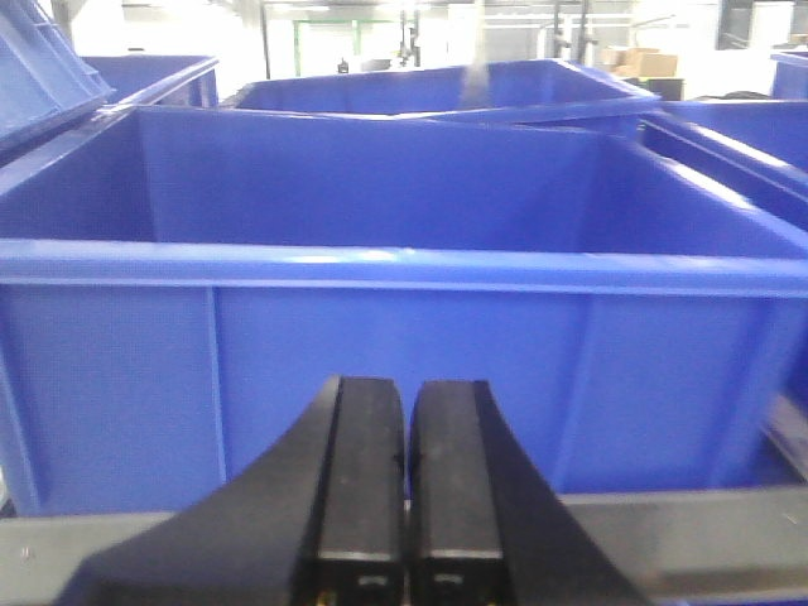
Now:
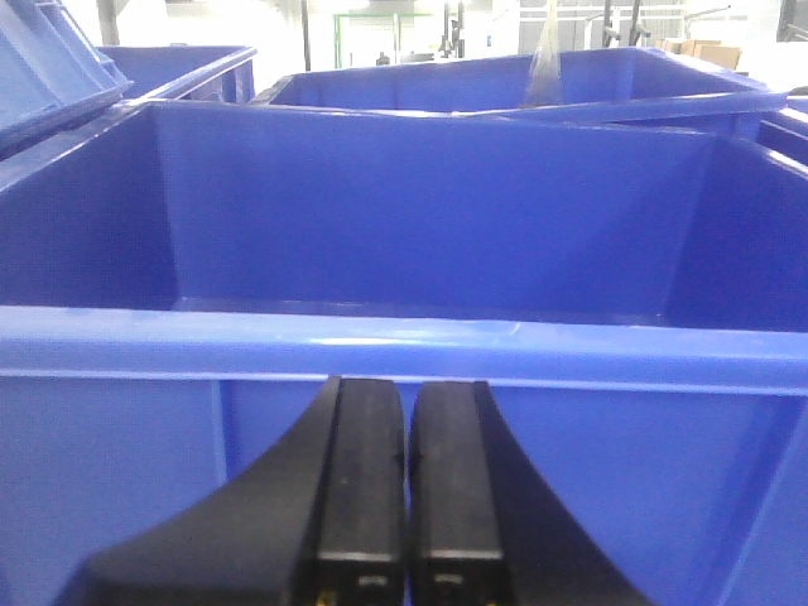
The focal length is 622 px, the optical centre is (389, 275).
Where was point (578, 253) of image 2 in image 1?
[496, 231]
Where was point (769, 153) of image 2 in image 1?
[637, 146]
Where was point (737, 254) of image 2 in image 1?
[615, 227]
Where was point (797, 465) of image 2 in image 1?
[602, 349]
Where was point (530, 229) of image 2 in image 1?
[456, 211]
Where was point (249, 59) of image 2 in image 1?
[212, 69]
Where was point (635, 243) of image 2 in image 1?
[541, 222]
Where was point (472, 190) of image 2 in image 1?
[407, 178]
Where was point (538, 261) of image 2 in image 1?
[463, 238]
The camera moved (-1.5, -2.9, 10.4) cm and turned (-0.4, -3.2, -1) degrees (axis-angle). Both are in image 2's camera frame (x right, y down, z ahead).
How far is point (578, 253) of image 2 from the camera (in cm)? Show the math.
Same point in image 1: (496, 231)
Lens distortion: small
With the camera's turn undone = (496, 231) rotated by (0.4, 3.2, 1) degrees = (533, 228)
Parallax in x = 533 − 578 = -45 px
Pixels from centre = 533 − 389 = 144 px
Depth = (focal length × move right − pixels from centre × move ahead) / parallax = (622 × (-1.5) − 144 × 10.4) / (-45) = (-933 − 1497.6) / (-45) = -2430.6 / (-45) = 54.0 cm
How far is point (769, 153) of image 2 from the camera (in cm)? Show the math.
Same point in image 1: (637, 146)
Lens distortion: small
With the camera's turn undone = (637, 146) rotated by (0.4, 3.2, 1) degrees = (681, 143)
Parallax in x = 681 − 769 = -88 px
Pixels from centre = 681 − 389 = 292 px
Depth = (focal length × move right − pixels from centre × move ahead) / parallax = (622 × (-1.5) − 292 × 10.4) / (-88) = (-933 − 3036.8) / (-88) = -3969.8 / (-88) = 45.1 cm
